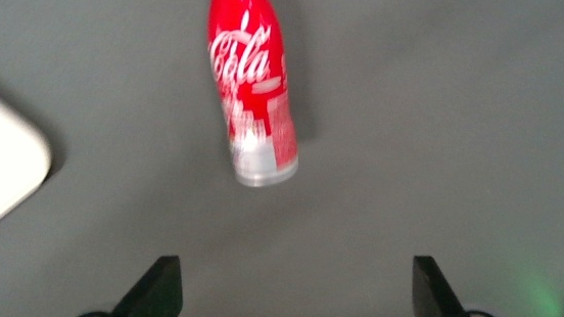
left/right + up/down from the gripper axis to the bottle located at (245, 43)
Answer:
left 3.9 centimetres and up 9.5 centimetres
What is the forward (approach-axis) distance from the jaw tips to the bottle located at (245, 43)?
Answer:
12.1 centimetres
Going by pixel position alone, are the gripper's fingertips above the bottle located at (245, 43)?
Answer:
no
